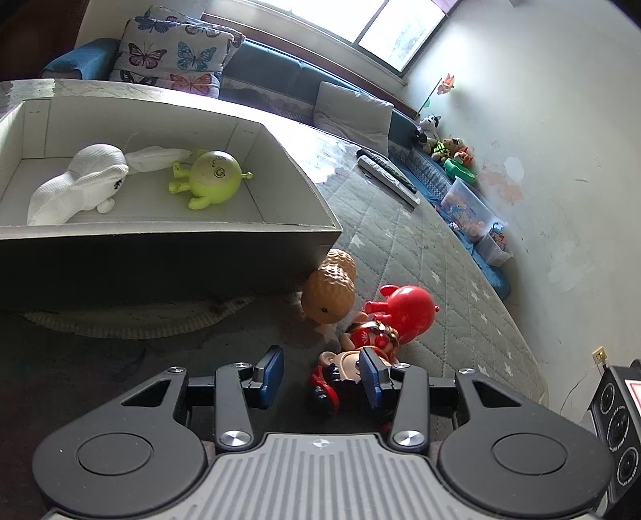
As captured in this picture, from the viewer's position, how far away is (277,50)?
4.935 feet

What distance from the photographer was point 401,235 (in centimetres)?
45.3

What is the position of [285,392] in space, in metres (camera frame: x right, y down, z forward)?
(-0.023, 0.071, 0.186)

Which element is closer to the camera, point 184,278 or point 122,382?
point 122,382

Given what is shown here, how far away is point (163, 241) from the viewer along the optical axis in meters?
0.14

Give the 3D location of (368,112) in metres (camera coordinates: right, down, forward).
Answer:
(0.325, -1.167, 1.782)

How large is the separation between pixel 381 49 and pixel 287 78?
1.43 metres

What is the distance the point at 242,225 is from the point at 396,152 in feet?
7.57

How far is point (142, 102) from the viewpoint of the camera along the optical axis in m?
0.21

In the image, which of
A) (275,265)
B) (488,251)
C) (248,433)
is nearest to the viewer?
(248,433)

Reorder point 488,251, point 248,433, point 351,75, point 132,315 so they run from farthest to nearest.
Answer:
point 351,75 → point 488,251 → point 132,315 → point 248,433

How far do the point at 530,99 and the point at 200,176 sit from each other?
2.44 metres

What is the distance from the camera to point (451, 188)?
5.864ft

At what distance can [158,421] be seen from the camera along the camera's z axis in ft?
0.21

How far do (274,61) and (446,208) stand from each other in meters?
1.45

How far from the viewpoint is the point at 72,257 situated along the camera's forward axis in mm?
110

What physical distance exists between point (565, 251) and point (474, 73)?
1659 mm

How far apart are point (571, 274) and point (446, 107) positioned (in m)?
1.71

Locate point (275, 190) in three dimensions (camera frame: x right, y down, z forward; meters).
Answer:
(-0.043, -0.090, 0.277)

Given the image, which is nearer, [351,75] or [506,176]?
[506,176]

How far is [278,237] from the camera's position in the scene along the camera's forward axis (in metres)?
0.18

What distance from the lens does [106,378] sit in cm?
13.0
